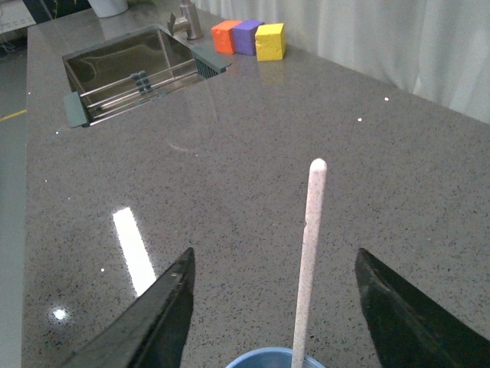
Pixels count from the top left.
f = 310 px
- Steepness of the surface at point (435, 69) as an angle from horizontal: 89°
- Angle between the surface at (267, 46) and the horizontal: 88°
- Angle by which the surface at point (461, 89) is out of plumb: 2°
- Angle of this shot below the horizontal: 42°
